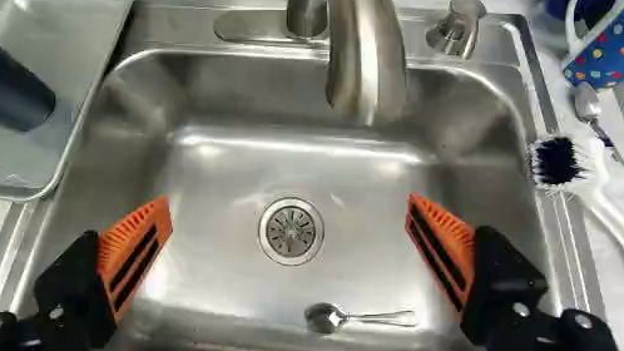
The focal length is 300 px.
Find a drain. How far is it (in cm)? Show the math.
Position in the image: (292, 230)
Endpoints: (291, 198), (291, 265)
Size in pixels = 265 − 198 = 67 px
Actual size ≈ 11.1 cm
Depth = focal length × actual size / size in pixels = 300 × 11.1 / 67 = 49.7 cm
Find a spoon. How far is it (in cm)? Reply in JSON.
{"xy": [327, 317], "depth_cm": 46.7}
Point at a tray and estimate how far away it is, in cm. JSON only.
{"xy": [60, 26], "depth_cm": 43.8}
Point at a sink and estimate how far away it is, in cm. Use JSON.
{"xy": [218, 184], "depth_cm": 55.1}
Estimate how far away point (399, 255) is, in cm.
49.9
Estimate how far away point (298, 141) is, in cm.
56.8
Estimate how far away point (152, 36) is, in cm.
42.7
